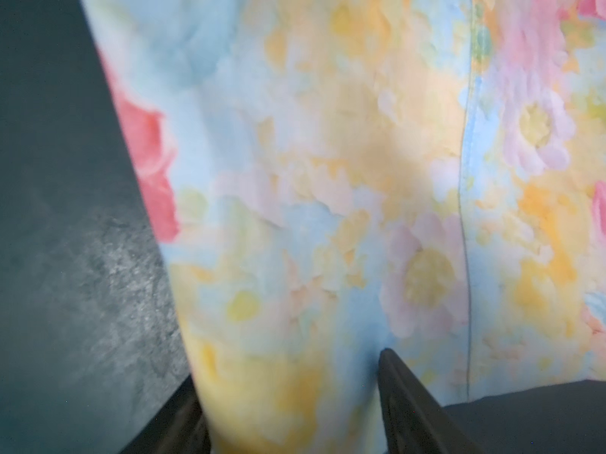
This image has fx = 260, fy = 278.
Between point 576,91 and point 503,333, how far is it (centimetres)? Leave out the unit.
11.3

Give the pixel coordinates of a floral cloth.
317,177

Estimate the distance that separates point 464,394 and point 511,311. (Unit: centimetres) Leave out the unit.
4.1

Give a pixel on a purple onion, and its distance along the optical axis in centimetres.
can't see any purple onion

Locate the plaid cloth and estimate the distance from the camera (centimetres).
not in this picture

